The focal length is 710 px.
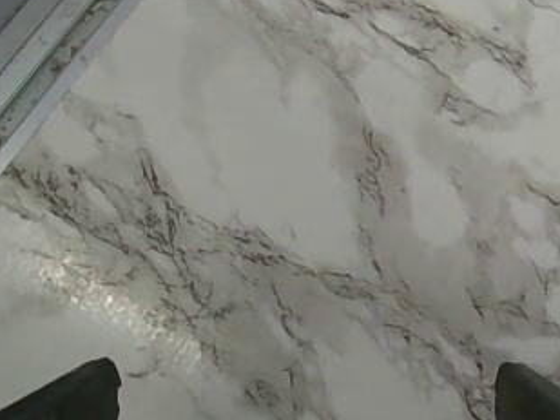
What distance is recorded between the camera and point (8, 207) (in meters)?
0.29

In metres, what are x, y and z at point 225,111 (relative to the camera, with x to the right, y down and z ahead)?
(-0.023, -0.043, 0.324)

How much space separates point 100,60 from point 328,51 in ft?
0.34

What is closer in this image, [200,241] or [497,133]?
[200,241]

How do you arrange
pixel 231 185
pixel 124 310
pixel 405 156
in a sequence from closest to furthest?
pixel 124 310 < pixel 231 185 < pixel 405 156

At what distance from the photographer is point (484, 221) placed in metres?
0.35

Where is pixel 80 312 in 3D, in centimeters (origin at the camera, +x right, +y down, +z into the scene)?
(-8.1, 4.2, 29.3)

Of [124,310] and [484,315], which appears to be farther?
[484,315]

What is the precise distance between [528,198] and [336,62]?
118mm

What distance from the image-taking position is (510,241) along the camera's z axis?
1.140ft

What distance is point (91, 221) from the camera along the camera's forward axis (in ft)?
0.99

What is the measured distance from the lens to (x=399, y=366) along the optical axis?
12.65 inches

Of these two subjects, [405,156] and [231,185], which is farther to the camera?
[405,156]

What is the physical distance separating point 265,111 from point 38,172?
10.0 cm

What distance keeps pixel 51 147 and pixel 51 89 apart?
0.03 m

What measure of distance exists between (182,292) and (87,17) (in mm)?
131

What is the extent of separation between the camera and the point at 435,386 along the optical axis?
32.4cm

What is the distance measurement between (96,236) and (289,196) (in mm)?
85

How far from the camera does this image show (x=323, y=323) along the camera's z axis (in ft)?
1.04

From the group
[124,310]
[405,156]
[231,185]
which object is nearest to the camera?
[124,310]

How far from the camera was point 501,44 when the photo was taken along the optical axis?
0.37 m

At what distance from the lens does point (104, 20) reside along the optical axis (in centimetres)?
32.9

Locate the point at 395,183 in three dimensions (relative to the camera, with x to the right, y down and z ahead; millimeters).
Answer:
(55, -12, 338)
